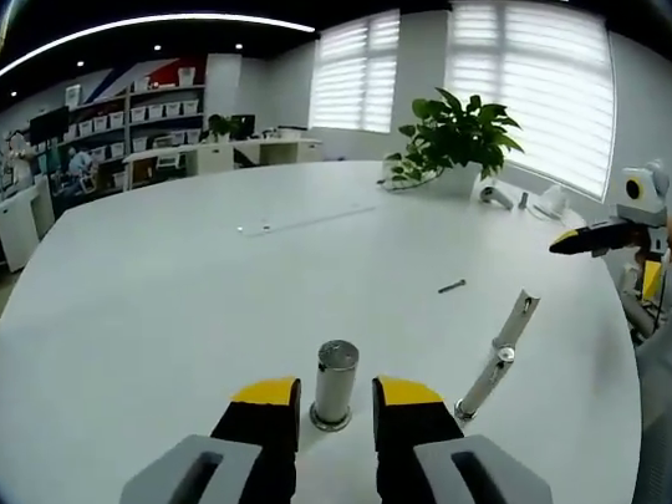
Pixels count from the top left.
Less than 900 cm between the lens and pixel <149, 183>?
yes
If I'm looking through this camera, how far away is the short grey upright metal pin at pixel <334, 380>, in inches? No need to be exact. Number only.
5
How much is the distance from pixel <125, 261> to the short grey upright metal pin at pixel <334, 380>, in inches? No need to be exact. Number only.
13
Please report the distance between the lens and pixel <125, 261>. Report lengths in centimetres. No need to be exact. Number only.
28
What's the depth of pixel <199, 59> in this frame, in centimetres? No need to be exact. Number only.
359
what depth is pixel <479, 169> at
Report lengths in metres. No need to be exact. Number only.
0.71
